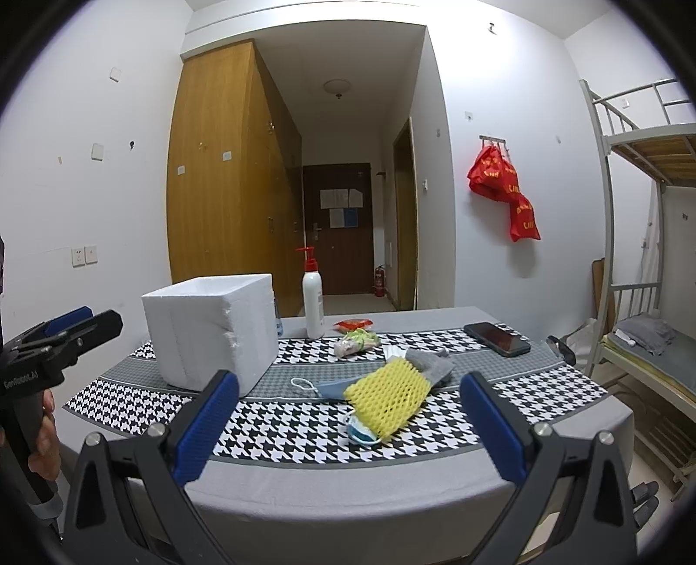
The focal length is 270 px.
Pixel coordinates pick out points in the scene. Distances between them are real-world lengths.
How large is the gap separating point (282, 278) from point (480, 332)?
2241 millimetres

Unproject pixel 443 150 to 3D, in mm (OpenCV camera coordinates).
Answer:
(596, -916, 1427)

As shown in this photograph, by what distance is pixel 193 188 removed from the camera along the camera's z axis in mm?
1429

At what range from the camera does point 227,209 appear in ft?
4.83

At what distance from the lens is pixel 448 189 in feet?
4.77

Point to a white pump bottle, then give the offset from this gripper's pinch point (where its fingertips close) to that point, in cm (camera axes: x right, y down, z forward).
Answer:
[313, 304], offset (-7.6, -1.7, 43.7)

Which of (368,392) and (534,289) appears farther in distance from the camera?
(534,289)

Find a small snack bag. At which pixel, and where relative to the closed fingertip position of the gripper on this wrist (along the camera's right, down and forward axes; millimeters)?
(355,341), offset (11, 50, 364)

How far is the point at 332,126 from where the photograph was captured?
3352 millimetres

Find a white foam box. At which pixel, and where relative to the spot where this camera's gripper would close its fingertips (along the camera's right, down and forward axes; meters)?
(213, 330), offset (-0.186, 0.012, 0.202)

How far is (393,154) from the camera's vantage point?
2.77m

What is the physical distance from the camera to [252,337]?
1.305 feet

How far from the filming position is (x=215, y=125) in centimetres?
133.3

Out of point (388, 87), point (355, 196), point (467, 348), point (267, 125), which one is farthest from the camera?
point (355, 196)

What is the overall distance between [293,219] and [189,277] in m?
1.89

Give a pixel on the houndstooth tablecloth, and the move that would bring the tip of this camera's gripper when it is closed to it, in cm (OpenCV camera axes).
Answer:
[305, 439], offset (-5.3, 13.3, 15.0)

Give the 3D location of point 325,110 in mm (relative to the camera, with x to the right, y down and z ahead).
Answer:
(-293, -2335, 2767)

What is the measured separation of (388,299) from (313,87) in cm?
294.8

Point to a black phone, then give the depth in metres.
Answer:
[496, 339], 0.487 metres

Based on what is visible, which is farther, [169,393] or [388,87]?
[388,87]

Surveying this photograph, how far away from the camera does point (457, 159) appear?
1326 mm

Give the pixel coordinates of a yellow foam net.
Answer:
(389, 398)
